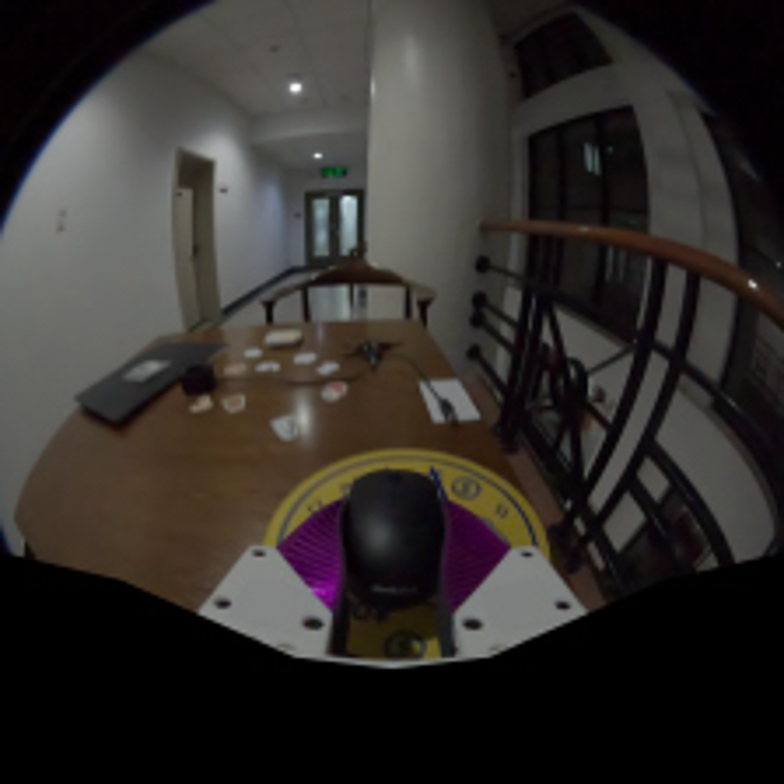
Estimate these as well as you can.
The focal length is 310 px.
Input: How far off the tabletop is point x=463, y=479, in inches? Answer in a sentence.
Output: Its height is 0.0 inches.
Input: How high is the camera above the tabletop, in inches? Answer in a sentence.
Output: It's 8.1 inches up.
